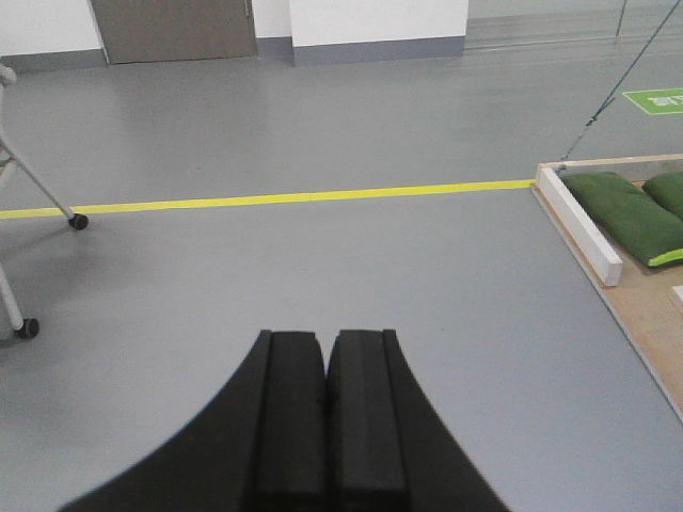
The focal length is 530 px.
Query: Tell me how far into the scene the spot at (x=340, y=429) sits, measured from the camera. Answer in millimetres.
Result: I'd estimate 96 millimetres.
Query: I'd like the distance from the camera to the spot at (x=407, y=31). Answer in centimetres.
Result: It's roughly 297.3 centimetres from the lens.
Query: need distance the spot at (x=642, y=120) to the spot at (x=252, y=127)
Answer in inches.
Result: Around 65.8 inches.
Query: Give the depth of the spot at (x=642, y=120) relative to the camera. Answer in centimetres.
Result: 223.0 centimetres from the camera.
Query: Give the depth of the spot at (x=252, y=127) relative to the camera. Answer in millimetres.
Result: The depth is 2399 millimetres.
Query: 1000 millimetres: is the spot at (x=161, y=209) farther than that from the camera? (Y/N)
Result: Y
